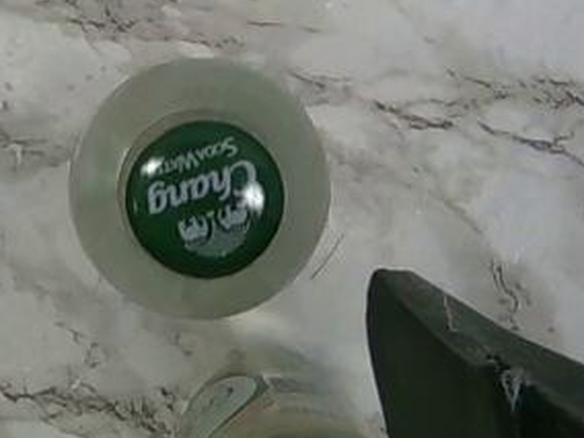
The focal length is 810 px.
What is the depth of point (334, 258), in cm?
30.3
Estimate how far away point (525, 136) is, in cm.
30.3
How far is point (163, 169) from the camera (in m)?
0.134
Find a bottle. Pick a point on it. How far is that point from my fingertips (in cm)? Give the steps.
Where the fingertips would meet: pixel (147, 284), depth ~ 14.9 cm
Bottle: pixel (202, 190), depth ~ 13.4 cm
Forward = object depth - fingertip depth = 13.4 - 14.9 = -1.5 cm
Right of the fingertips ~ 1.0 cm
Down from the fingertips ~ -1.7 cm
Total distance = sqrt(forward**2 + right**2 + down**2) = sqrt((-1.5)**2 + 1.0**2 + (-1.7)**2) = 2.5 cm
